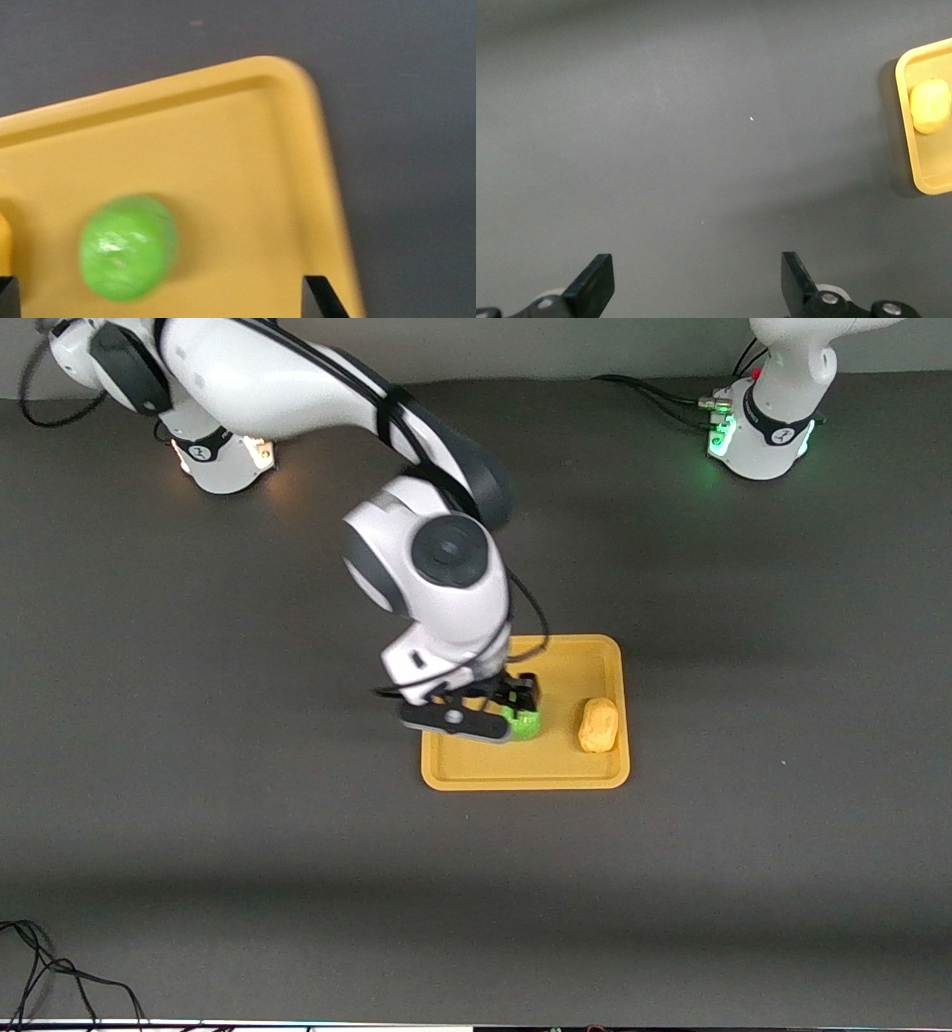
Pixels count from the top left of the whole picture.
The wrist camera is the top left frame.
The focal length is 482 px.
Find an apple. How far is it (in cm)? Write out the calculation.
Position in the image: (129, 246)
Edge pixels: (128, 196), (128, 301)
Apparent size = 301 - 196 = 105 px
Real size ≈ 7.7 cm
Distance from the camera = focal length × real size / apparent size = 482 × 7.7 / 105 = 35.3 cm
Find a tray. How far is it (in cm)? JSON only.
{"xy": [118, 103], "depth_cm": 36.2}
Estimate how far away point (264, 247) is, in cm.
39.3
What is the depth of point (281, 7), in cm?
37.9
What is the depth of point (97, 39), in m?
0.39
